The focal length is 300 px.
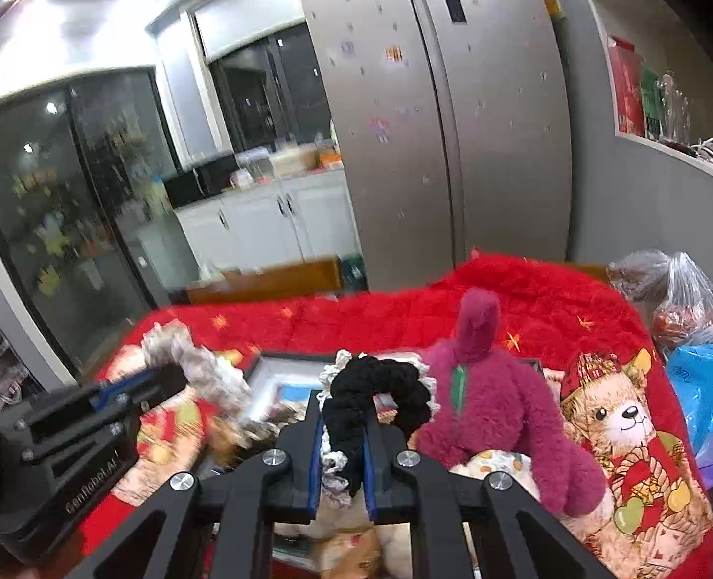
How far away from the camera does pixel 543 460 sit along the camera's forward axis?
0.141 meters

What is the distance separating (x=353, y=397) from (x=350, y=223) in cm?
161.4

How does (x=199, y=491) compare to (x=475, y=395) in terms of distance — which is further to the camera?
(x=475, y=395)

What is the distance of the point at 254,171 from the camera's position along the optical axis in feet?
5.977

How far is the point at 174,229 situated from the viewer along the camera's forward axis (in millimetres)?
1987

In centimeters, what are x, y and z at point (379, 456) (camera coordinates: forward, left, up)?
(7.2, -0.7, -4.5)

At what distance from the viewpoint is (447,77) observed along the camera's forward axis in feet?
2.677

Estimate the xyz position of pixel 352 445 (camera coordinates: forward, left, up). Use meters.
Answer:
(0.086, 0.001, -0.049)

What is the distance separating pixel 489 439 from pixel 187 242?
243.8cm

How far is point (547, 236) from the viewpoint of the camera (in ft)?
3.387

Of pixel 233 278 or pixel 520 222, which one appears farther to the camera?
pixel 520 222

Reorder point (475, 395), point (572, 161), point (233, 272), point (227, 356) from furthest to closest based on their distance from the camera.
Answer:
point (233, 272) > point (572, 161) > point (227, 356) > point (475, 395)

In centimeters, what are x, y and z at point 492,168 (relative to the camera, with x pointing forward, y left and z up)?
(95.9, -49.6, 45.1)

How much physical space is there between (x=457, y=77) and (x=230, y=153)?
5.237ft

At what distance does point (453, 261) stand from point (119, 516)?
129.1cm

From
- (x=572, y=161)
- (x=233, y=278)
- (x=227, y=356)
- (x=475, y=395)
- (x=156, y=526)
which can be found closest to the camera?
(x=156, y=526)

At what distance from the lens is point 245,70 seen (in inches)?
64.81

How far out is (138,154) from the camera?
1.577 metres

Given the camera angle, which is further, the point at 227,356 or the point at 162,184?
the point at 162,184

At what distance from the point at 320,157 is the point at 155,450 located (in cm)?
175.2

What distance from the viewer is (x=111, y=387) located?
12.3 centimetres

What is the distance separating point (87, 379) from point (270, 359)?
18.86 inches

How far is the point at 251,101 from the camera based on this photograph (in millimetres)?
1787
